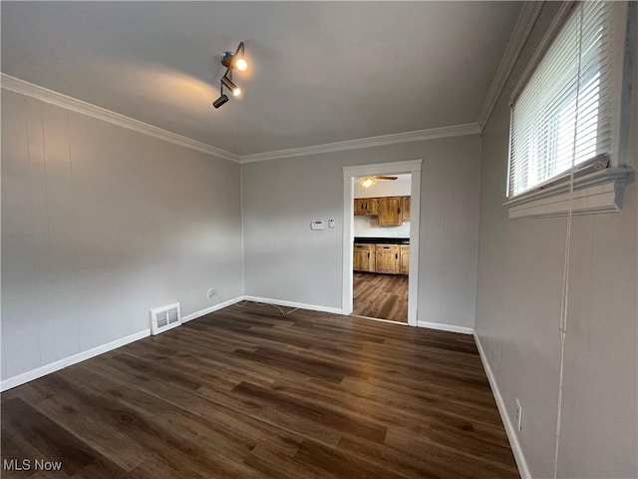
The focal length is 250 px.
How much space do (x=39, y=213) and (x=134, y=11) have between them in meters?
1.99

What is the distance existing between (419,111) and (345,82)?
990 mm

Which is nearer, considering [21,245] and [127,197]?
[21,245]

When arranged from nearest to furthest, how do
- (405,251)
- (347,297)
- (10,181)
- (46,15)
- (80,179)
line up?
(46,15) → (10,181) → (80,179) → (347,297) → (405,251)

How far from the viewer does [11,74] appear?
200 cm

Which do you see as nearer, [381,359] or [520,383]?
[520,383]

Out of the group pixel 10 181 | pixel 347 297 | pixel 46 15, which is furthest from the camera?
pixel 347 297

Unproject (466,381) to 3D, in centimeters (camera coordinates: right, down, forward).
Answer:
(128, 124, 220)

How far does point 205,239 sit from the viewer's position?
3.87 metres

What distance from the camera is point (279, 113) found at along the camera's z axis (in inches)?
106

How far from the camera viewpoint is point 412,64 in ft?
6.16

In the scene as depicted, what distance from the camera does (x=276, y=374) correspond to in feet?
7.66

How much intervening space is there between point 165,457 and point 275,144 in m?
3.52

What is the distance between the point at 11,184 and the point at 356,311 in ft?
13.1

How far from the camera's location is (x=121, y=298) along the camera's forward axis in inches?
113

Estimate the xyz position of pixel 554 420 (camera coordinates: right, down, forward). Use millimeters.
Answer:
(979, 752, 1051)

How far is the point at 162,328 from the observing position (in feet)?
10.7

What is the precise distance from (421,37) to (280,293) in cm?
373

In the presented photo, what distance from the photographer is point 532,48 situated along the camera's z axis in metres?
1.41

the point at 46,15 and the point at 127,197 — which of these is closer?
the point at 46,15

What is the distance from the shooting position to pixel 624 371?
660 millimetres

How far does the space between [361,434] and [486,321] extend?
1602 mm

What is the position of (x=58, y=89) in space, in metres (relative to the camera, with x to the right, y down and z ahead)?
(-2.29, -1.32, 2.22)
